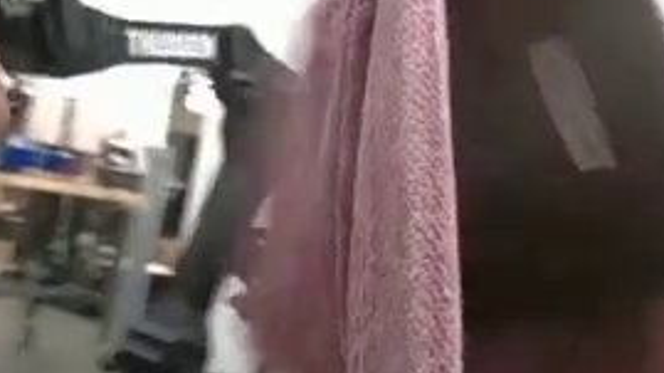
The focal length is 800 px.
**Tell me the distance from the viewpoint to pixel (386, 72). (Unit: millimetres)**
93 mm or so.

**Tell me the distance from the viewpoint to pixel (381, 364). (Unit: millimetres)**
83 mm or so.

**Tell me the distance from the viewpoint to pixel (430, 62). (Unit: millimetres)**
89 mm or so.

